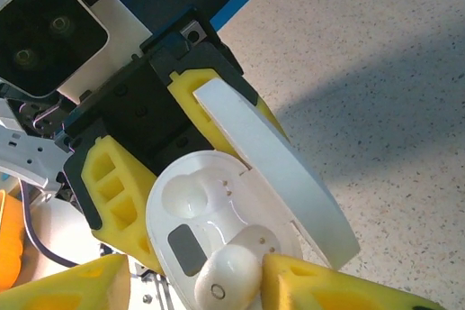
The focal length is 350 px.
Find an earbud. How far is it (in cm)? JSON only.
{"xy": [226, 282], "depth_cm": 8.8}
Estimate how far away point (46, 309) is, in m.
0.071
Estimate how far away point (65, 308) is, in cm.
7.0
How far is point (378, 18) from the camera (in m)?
0.420
